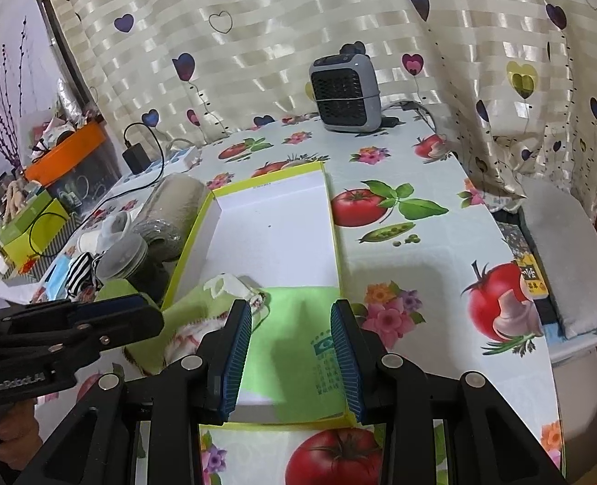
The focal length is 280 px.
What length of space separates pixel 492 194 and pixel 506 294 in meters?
0.474

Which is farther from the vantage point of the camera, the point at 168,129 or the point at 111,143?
the point at 111,143

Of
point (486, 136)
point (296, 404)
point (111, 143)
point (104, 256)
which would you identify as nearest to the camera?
point (296, 404)

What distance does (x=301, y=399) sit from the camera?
0.541ft

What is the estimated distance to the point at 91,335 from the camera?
0.108 m

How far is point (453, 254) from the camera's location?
0.216m

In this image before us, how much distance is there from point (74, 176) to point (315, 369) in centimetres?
82.2

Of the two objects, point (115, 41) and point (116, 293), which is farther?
point (115, 41)

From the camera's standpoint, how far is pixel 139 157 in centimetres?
57.7

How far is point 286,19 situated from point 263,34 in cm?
5.6

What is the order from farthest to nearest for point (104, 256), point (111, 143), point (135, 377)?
point (111, 143) > point (104, 256) > point (135, 377)

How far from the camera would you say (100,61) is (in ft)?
1.526

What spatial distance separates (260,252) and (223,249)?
0.048m

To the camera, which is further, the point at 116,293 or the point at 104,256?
the point at 104,256

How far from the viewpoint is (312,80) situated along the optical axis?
418 millimetres

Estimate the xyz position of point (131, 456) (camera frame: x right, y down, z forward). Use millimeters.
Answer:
(-44, 57, 49)

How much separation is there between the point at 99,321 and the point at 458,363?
0.218 meters

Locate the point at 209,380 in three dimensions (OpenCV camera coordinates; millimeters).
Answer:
(-26, 40, 73)

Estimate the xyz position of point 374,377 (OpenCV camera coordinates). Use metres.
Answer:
(0.022, 0.040, 0.074)

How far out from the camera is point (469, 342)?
0.526 ft

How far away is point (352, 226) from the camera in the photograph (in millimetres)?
282

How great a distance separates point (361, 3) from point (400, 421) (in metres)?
0.606

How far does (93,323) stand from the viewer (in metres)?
0.116
